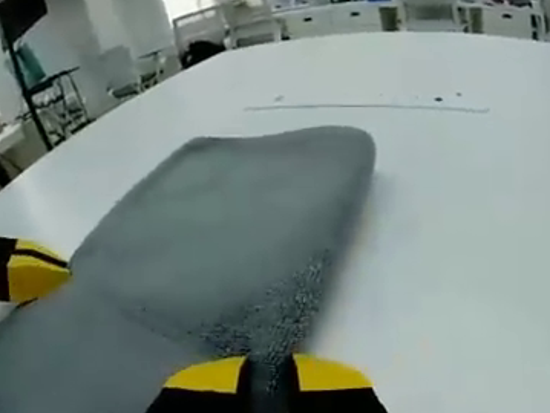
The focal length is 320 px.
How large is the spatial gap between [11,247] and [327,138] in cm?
24.0

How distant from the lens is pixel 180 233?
7.23 inches

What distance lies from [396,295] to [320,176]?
0.086 metres

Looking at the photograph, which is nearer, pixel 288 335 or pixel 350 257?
pixel 288 335

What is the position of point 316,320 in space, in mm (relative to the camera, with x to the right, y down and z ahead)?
(19, 52, 142)

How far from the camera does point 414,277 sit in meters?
0.148

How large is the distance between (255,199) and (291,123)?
6.82 inches

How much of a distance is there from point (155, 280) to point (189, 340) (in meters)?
0.043

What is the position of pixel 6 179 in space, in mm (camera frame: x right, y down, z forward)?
(-704, -76, 639)

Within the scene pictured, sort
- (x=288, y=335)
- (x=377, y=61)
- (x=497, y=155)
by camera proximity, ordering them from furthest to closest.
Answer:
1. (x=377, y=61)
2. (x=497, y=155)
3. (x=288, y=335)

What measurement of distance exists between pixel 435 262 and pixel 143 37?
448.2 centimetres

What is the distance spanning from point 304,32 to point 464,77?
7.940 feet

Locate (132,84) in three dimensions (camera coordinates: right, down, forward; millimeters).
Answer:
(-1458, -1275, 2969)

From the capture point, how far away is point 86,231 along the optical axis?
254 mm

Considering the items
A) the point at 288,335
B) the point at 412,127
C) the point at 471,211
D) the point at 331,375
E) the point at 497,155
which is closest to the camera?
the point at 331,375

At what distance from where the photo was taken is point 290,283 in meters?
0.140

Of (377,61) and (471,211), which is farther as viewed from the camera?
(377,61)

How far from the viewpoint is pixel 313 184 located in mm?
191

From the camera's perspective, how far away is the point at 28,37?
3.079 metres

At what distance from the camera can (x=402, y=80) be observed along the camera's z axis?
0.393 m

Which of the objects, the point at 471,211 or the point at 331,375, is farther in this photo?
the point at 471,211

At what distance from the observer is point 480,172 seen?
20.2cm

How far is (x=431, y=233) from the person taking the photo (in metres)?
0.168
